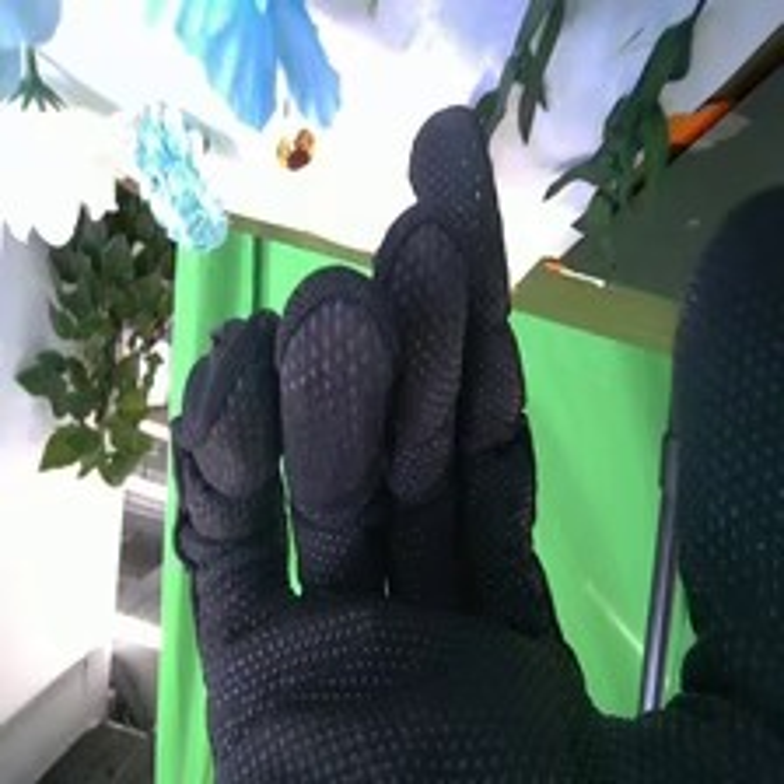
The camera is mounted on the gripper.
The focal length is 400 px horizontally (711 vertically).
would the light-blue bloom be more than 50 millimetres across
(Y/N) N
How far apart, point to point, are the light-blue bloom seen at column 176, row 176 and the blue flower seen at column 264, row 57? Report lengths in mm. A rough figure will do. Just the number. 131
